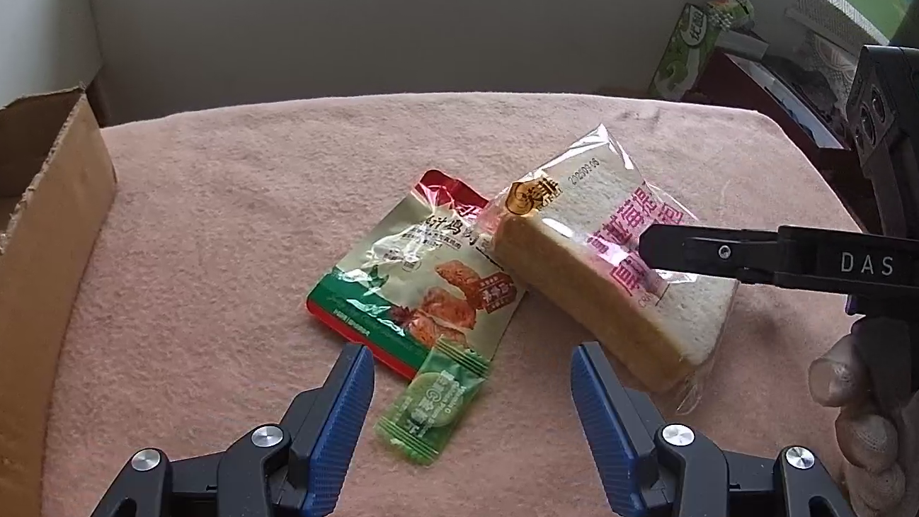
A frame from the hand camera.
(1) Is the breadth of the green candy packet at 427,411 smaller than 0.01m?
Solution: no
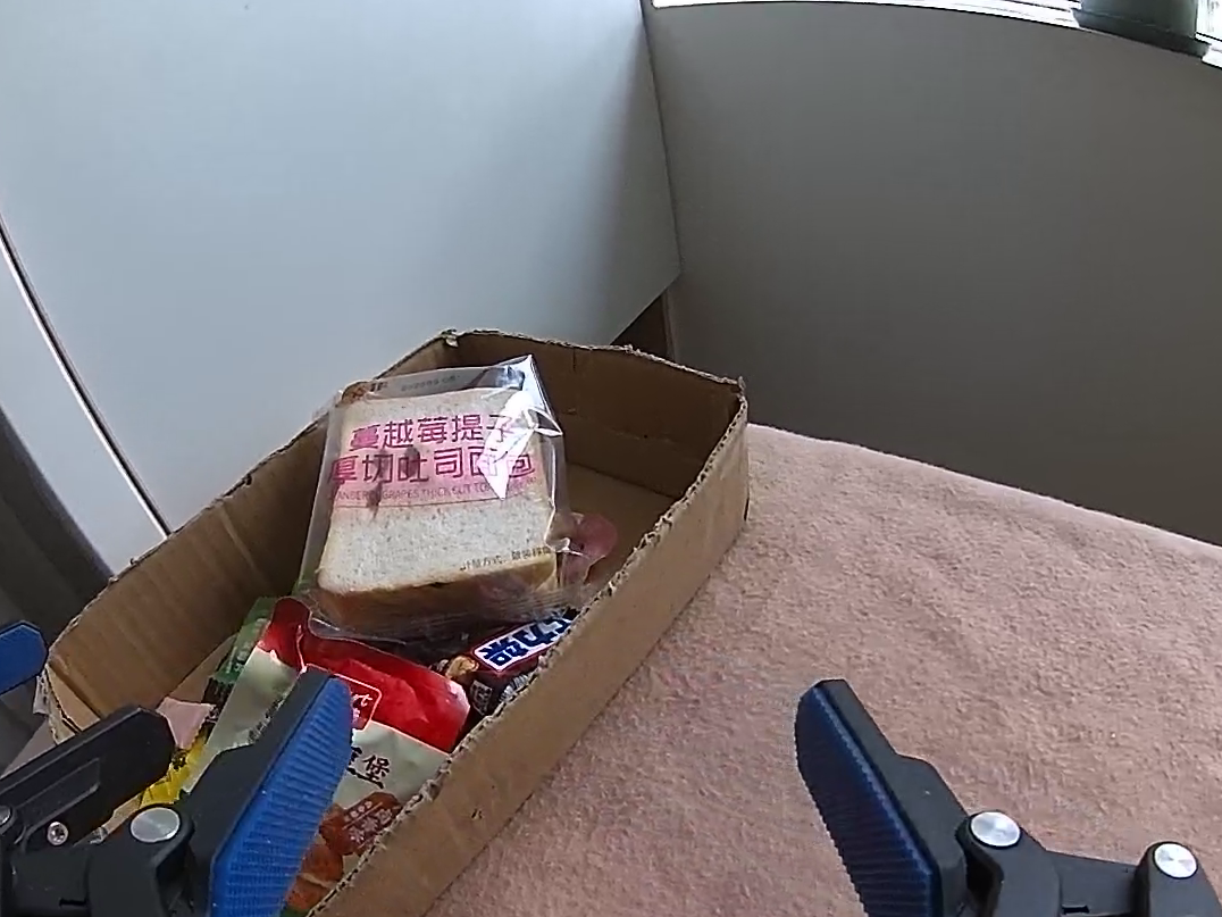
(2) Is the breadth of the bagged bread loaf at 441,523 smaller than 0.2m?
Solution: yes
